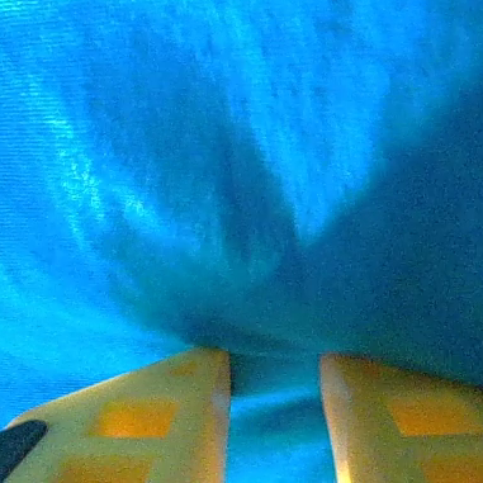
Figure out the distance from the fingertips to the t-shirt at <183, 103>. about 5.4 cm
